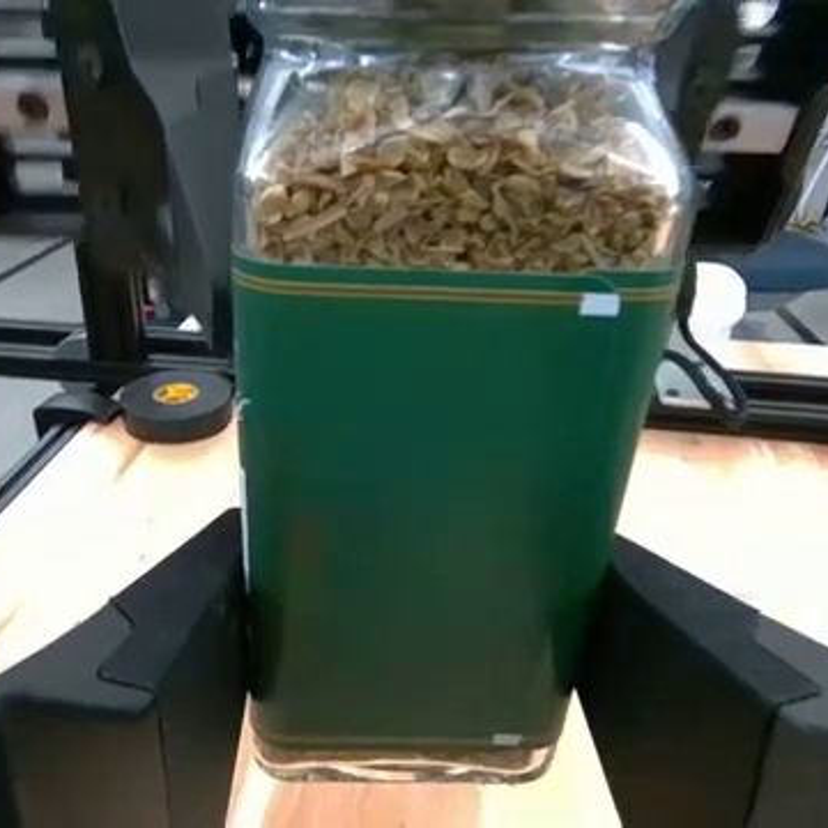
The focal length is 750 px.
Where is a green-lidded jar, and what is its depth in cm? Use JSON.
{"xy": [463, 180], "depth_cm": 6.5}
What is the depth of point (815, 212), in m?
2.889
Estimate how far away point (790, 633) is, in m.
0.070
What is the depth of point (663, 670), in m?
0.075
